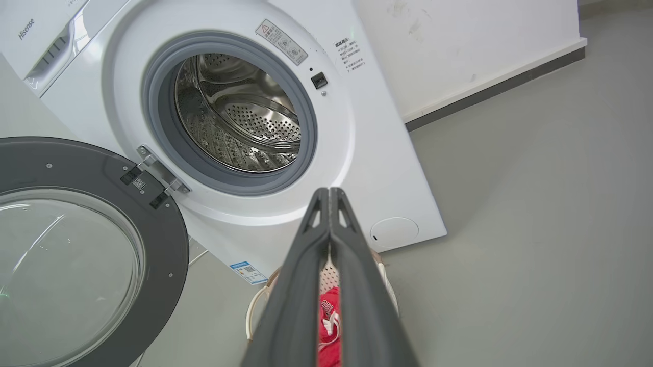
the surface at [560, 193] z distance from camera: 22 in
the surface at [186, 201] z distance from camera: 24 in
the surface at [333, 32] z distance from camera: 14 in
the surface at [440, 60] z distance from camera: 36 in
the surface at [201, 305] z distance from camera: 37 in
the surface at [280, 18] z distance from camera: 15 in
